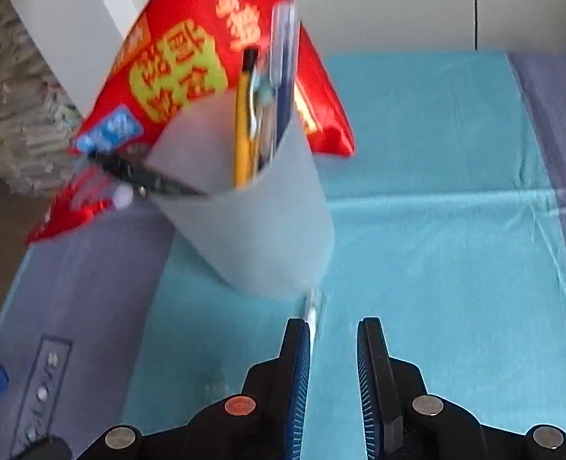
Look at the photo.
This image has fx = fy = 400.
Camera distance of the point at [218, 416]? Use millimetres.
It's about 76 mm away.
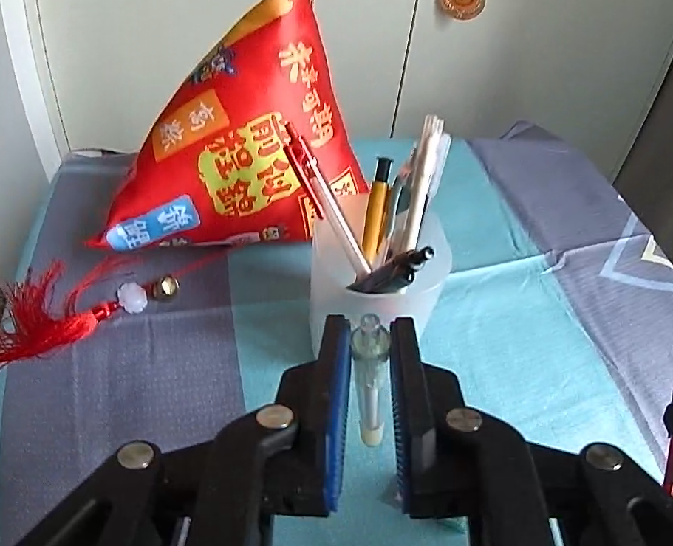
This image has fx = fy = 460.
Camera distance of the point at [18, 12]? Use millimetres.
It's about 401 mm away.
